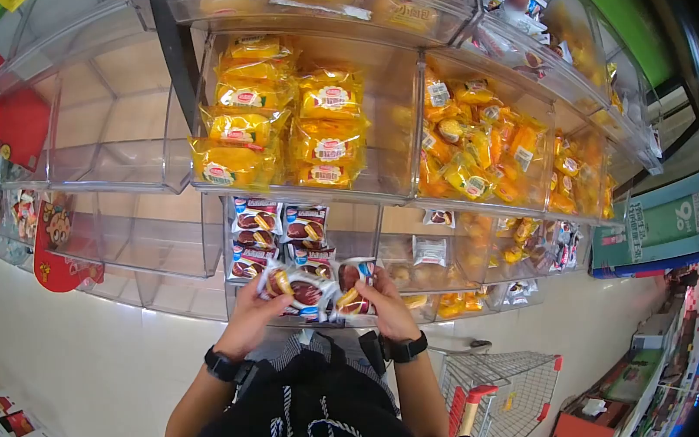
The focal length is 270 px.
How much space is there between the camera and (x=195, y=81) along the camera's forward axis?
0.270m

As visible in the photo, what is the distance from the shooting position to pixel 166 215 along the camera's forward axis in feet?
1.988

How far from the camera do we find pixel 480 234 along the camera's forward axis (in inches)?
28.49

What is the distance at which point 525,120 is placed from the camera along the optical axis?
421mm

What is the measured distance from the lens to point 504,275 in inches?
32.46

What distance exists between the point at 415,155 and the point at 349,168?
9.7 cm

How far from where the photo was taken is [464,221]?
2.400ft

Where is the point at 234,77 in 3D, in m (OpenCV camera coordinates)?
(-0.149, -0.187, 0.293)

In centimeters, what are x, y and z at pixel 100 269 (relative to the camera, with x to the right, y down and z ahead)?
(-88.8, 18.4, 63.3)

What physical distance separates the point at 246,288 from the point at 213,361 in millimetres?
113

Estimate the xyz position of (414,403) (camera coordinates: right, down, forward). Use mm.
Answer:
(105, 281, 328)

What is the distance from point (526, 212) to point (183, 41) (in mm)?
595

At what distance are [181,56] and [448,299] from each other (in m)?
0.971

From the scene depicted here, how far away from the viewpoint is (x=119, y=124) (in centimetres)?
40.3

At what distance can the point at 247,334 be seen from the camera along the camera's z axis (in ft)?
1.010

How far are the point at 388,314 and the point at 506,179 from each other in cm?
34.4

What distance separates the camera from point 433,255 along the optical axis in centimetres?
68.0
